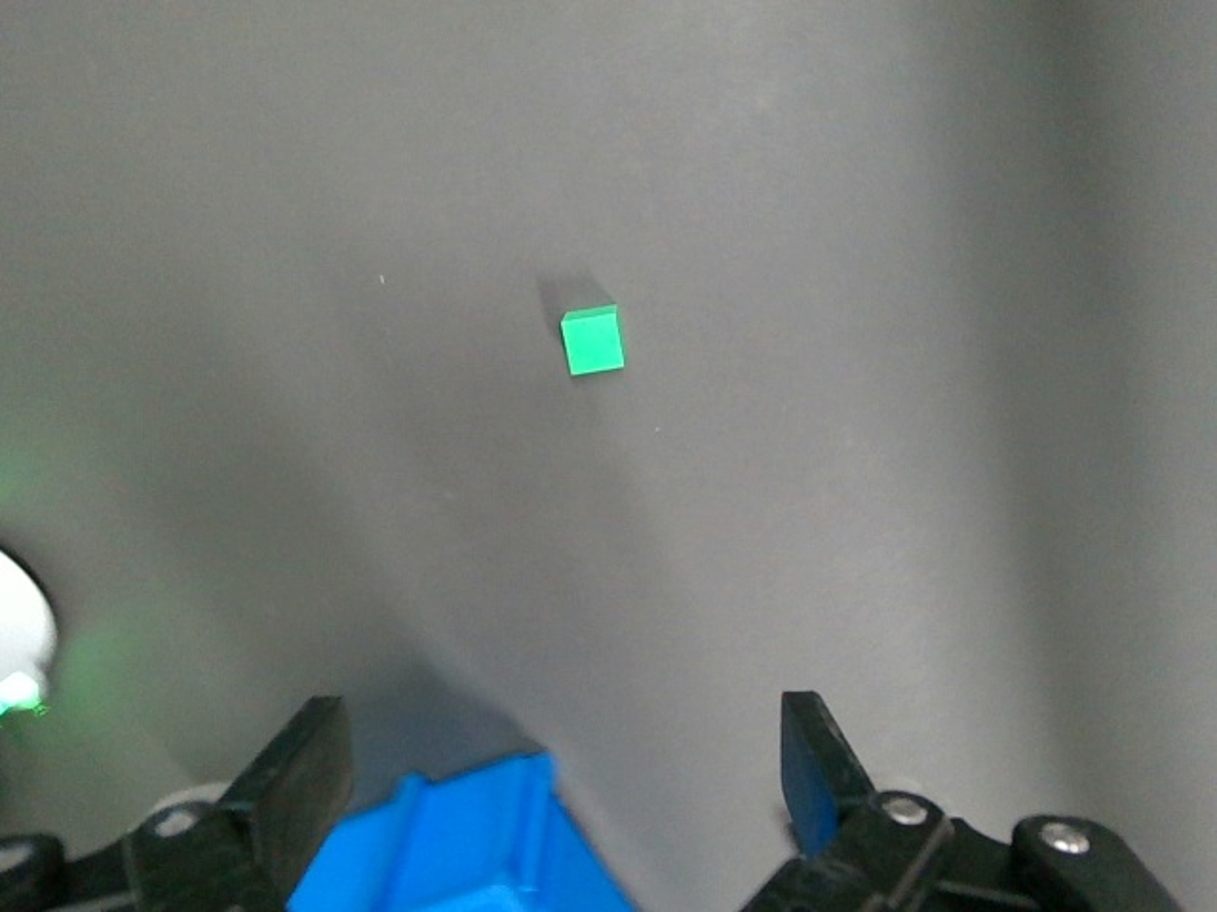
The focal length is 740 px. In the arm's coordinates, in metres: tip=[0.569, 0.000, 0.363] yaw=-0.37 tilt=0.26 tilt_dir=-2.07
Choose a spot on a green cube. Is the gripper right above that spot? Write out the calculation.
Green cube: pixel (590, 331)
Where the gripper would land: (615, 373)
Offset right in the image ≈ -0.016 m
Offset up in the image ≈ 0.035 m
Image right, in the arm's axes = (cos(yaw), sin(yaw)) = (cos(-0.37), sin(-0.37)) = (0.932, -0.362)
Image up, in the arm's axes = (-sin(yaw), cos(yaw)) = (0.362, 0.932)
Move = offset right × image right + offset up × image up = -0.016 × (0.932, -0.362) + 0.035 × (0.362, 0.932) = (-0.002, 0.038) m
Goal = tip + move = (0.569, 0.000) + (-0.002, 0.038) = (0.567, 0.038) m
Distance to move = √((-0.002)² + 0.038²) = 0.038 m
Lined up (within 0.02 m)? 0.038 ≥ 0.02, so no
